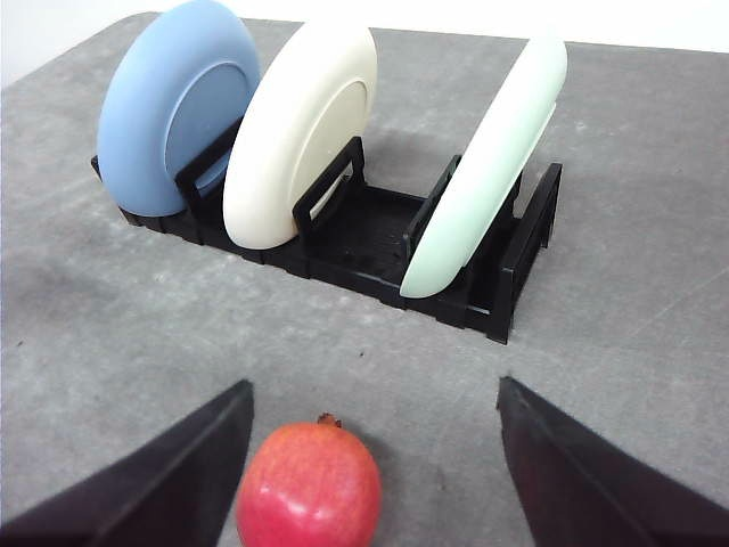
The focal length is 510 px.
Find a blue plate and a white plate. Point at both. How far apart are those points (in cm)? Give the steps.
Blue plate: pixel (186, 79), depth ≈ 40.3 cm
White plate: pixel (310, 105), depth ≈ 34.7 cm
Offset across the image ≈ 11.0 cm
Depth offset = 40.3 − 34.7 = 5.6 cm
Straight-line distance = √(offset across the image² + depth offset²) = √(11.0² + 5.6²) = 12.3 cm
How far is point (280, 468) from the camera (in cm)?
26.0
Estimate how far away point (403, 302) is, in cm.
40.4
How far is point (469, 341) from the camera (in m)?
0.383
